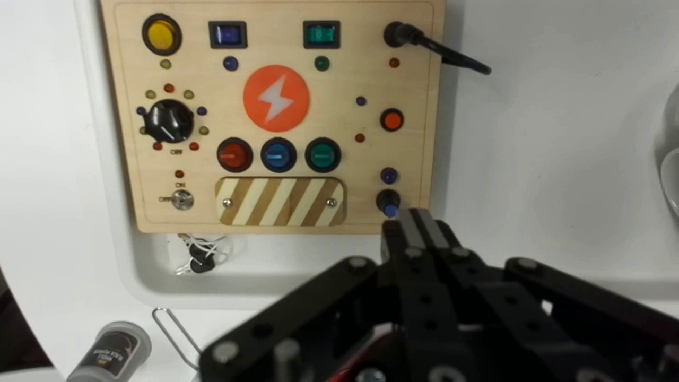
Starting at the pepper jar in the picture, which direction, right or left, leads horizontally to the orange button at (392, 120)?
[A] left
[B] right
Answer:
B
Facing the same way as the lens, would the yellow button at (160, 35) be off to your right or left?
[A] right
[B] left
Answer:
B
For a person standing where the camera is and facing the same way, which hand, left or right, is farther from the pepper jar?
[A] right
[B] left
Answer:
A
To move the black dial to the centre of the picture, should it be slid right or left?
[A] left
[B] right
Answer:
B
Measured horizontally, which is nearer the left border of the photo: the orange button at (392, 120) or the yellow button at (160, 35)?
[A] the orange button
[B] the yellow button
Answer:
B
